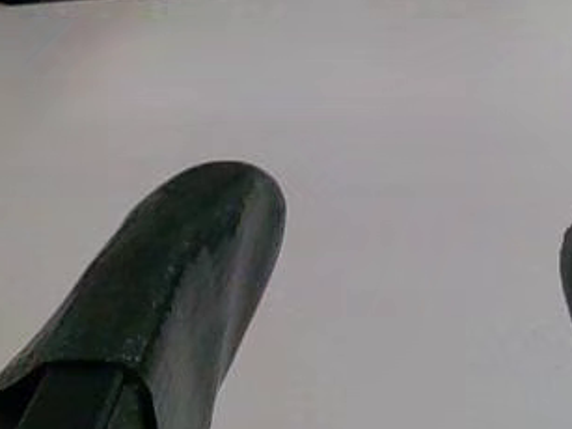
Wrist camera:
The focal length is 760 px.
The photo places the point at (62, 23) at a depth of 75.7 centimeters.
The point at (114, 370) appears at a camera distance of 6.5 centimeters.
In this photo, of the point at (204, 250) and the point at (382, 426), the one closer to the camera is the point at (204, 250).
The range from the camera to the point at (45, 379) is 6.6 centimeters.
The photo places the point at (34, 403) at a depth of 6.4 centimeters.
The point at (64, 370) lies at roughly 6.6 centimeters from the camera.
